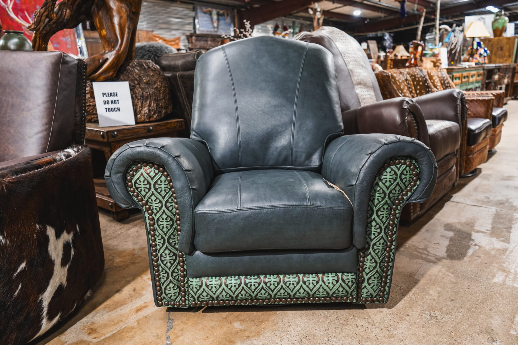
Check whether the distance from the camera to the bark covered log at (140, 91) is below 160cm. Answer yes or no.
No
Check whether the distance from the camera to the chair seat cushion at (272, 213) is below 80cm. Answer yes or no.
No
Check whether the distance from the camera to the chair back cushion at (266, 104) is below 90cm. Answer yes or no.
No
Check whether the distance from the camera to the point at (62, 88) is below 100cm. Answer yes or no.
No
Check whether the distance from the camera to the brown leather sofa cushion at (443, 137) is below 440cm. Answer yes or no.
Yes
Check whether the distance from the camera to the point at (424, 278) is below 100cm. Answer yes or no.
No
